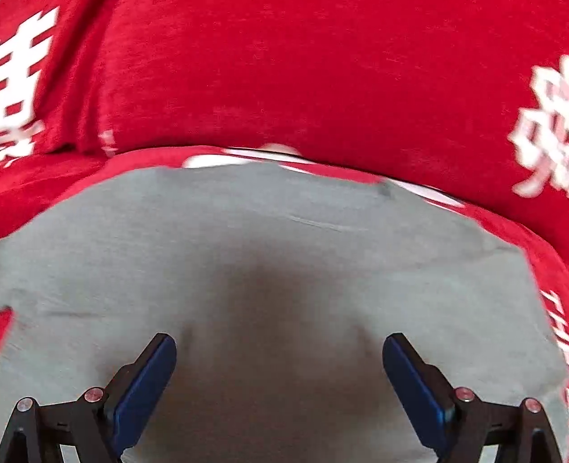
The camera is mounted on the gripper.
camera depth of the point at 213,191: 0.234 m.
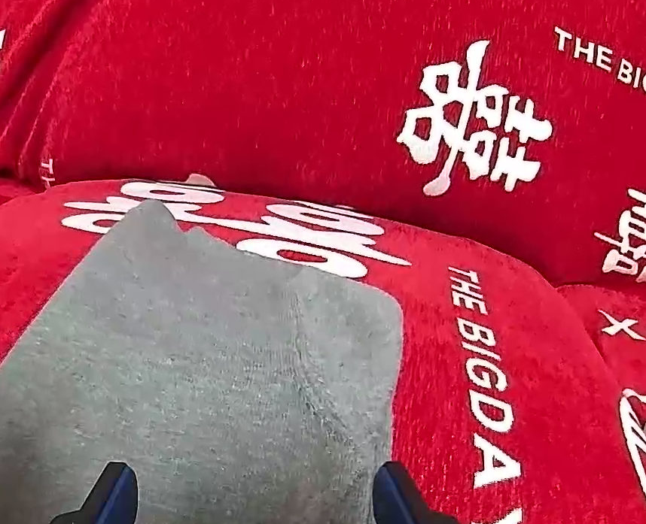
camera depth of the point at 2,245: 0.379 m.
